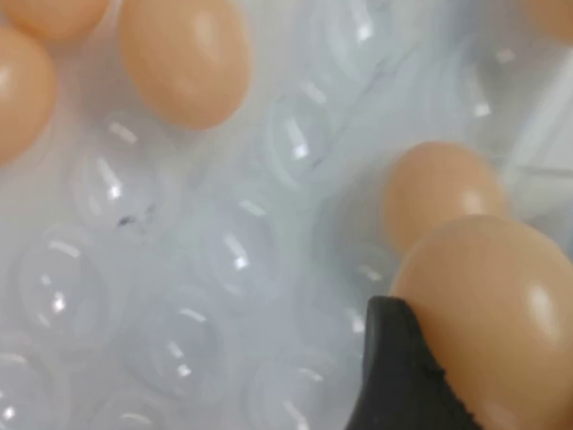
### Where in the image do you see an egg, and how far from the camera (in inches)?
(494, 314), 4 in

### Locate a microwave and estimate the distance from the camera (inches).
Microwave not visible

